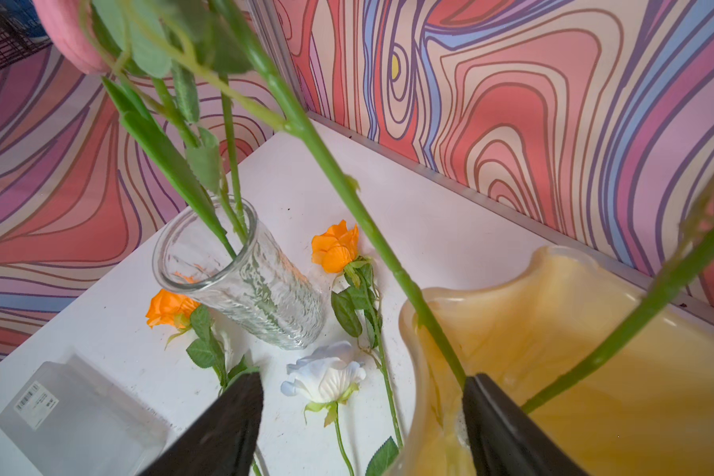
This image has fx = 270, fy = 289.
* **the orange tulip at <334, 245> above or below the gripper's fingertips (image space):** above
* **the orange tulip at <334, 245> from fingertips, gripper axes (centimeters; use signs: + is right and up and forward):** [-4.7, -7.9, 25.0]
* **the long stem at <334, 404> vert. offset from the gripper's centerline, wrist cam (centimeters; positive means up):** -19.2
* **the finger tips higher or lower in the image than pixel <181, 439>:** higher
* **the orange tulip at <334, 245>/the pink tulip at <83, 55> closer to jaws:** pink tulip
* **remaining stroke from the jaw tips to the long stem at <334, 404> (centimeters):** 12.1
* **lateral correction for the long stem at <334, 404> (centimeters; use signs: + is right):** -3.8
